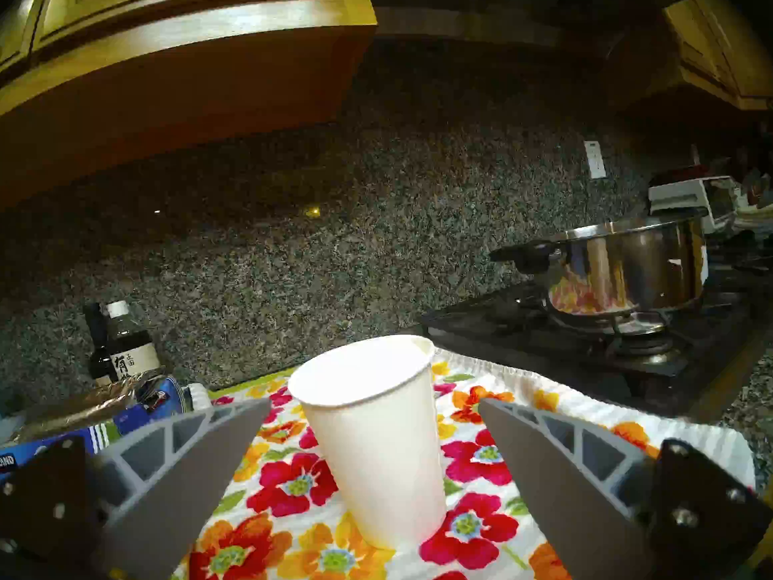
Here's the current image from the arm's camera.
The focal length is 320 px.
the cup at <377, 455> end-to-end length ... 4.9 in
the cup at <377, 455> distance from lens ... 6.0 in
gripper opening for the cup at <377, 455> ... 2.5 in
